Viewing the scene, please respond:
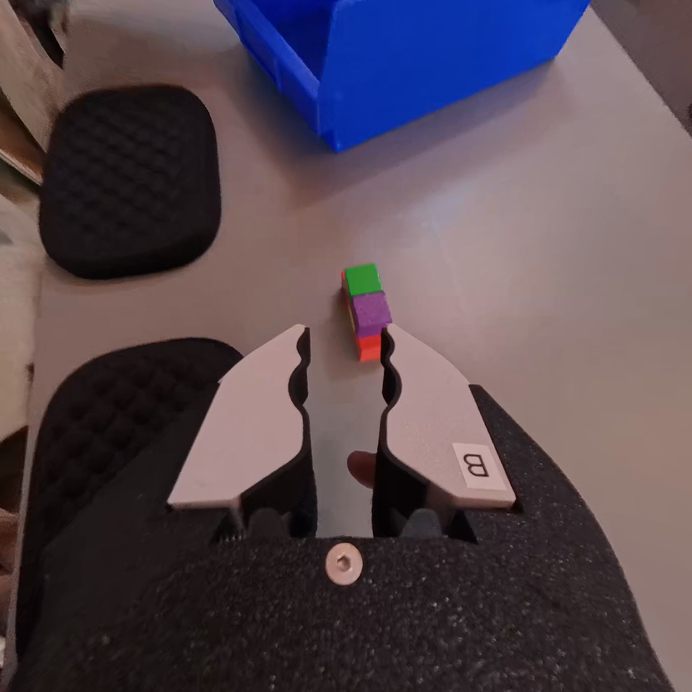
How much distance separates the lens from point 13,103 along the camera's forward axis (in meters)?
0.262

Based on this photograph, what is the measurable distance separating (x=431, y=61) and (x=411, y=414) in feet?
0.946

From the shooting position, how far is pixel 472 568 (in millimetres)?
49

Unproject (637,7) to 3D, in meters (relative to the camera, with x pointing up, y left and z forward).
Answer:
(0.383, -0.331, 0.353)

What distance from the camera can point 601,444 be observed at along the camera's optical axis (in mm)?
196

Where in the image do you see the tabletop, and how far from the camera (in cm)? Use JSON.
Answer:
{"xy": [540, 299], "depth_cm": 23.0}

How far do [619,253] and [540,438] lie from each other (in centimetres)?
16.8

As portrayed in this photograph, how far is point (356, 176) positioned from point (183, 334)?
19.1cm

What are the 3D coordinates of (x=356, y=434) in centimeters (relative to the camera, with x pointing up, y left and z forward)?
(-5.6, -0.7, 19.7)

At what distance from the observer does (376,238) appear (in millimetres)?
247

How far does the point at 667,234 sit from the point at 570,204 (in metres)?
0.079

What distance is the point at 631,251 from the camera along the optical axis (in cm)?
24.5

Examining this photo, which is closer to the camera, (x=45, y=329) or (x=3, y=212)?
(x=45, y=329)

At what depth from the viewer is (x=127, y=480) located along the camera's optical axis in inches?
2.61

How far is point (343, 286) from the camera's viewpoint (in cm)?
22.4

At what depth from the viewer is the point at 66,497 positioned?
0.164 meters

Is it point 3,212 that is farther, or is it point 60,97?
point 60,97

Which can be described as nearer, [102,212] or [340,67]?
[340,67]
